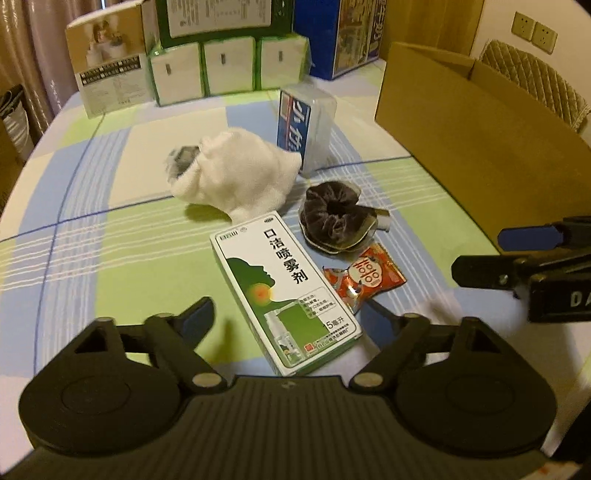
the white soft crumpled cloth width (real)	3 in
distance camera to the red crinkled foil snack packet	8 in
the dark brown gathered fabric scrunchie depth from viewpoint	8 in
